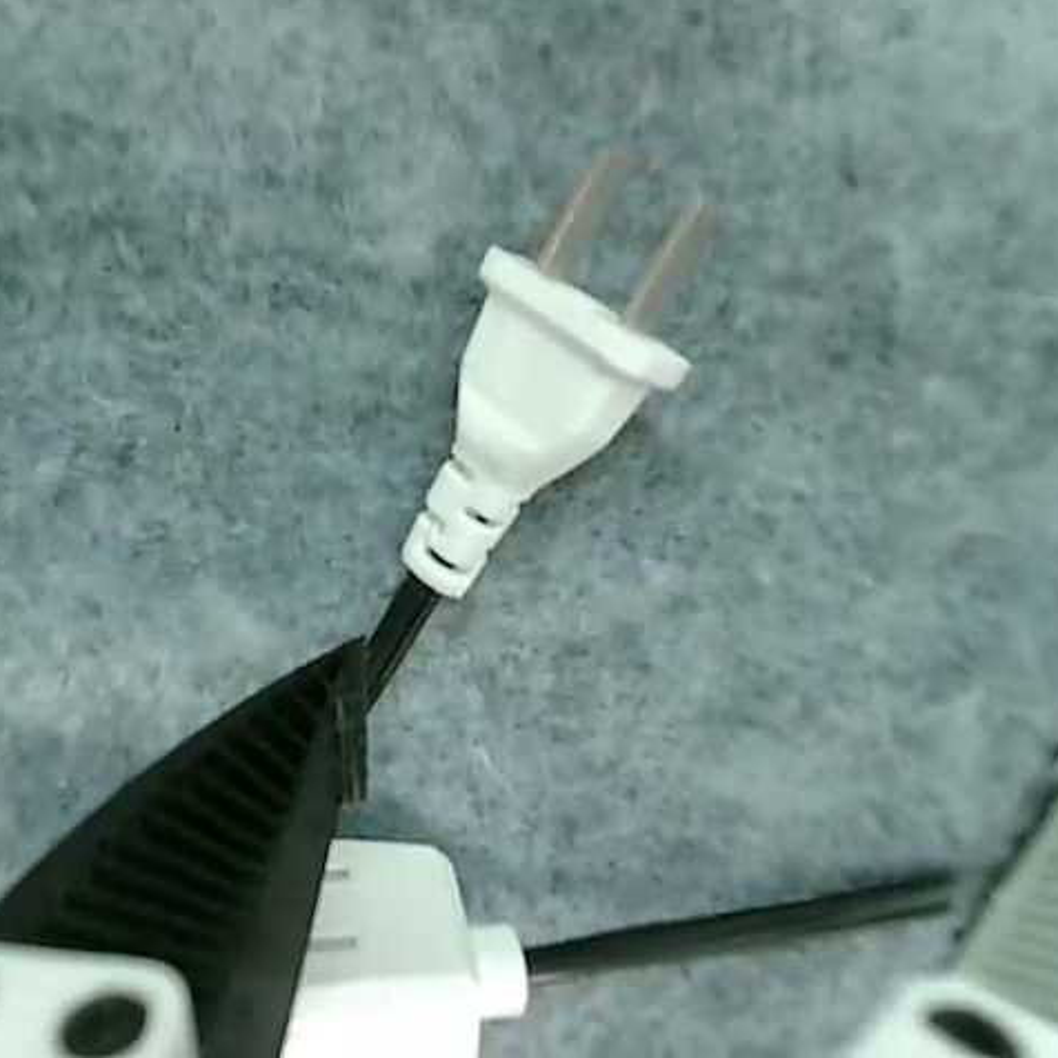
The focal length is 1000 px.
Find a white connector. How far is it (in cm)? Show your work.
Location: (559, 370)
Endpoints: (483, 312), (609, 441)
Apparent size = √((609 − 483)² + (441 − 312)²) = 180 px
Physical size ≈ 2.0 cm
Distance from the camera = focal length × physical size / apparent size = 1000 × 2.0 / 180 = 11.1 cm
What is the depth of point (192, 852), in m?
0.09
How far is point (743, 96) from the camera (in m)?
0.11
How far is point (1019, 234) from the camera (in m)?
0.12
